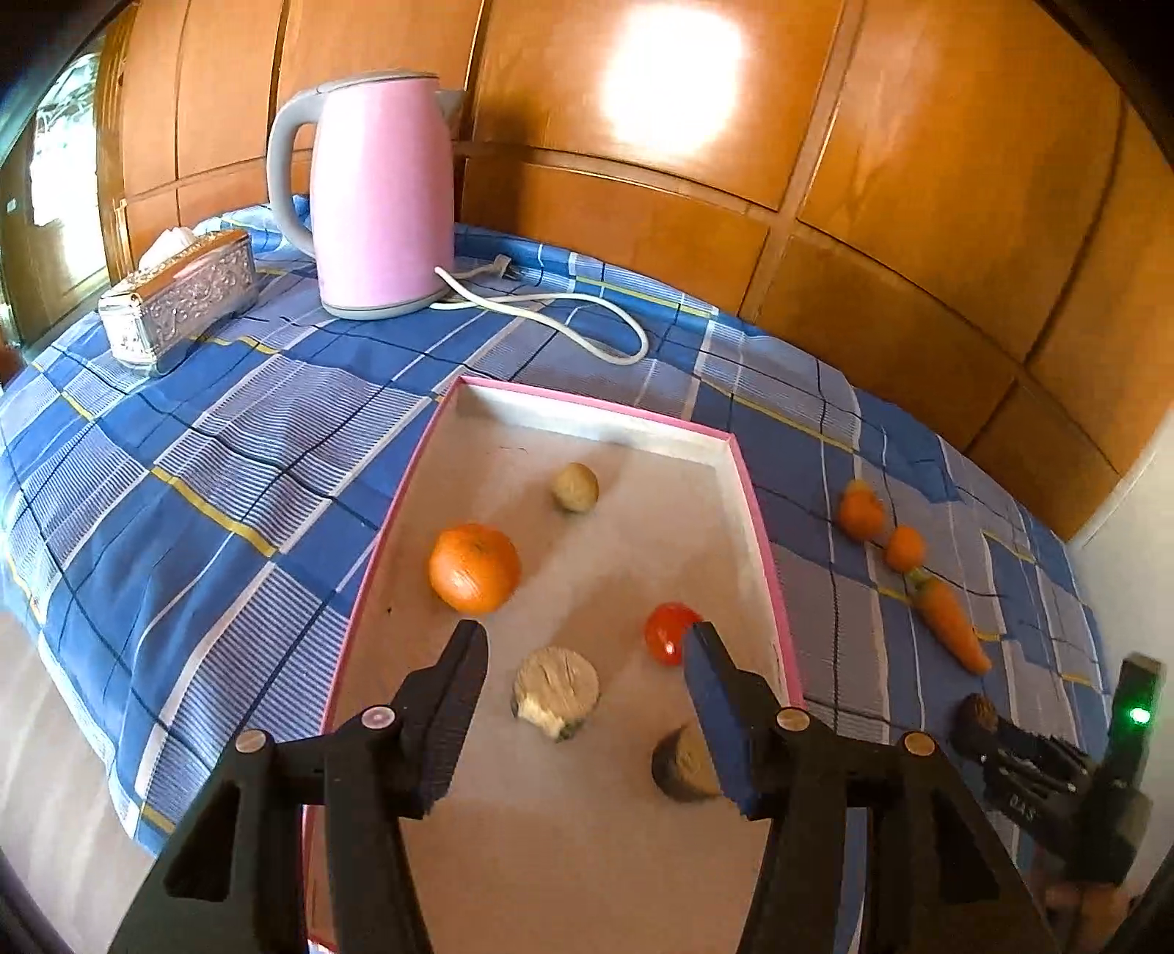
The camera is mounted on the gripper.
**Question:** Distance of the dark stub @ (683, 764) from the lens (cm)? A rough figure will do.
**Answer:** The distance from the camera to the dark stub @ (683, 764) is 15 centimeters.

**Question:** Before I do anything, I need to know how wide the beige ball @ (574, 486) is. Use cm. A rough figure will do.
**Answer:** The real-world width of the beige ball @ (574, 486) is close to 3 centimeters.

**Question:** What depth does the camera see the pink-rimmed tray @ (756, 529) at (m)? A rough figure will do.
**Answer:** The pink-rimmed tray @ (756, 529) has a depth from the camera of 0.24 meters.

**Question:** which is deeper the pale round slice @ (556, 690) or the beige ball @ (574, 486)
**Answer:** Between the pale round slice @ (556, 690) and the beige ball @ (574, 486), the one lying at greater depth is the beige ball.

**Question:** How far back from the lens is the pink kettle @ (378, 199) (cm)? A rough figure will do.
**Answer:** The z-distance from the camera to the pink kettle @ (378, 199) is 29 centimeters.

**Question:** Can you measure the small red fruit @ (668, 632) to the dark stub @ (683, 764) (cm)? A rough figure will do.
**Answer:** In the real scene, the small red fruit @ (668, 632) and the dark stub @ (683, 764) are separated by 6 centimeters, point to point.

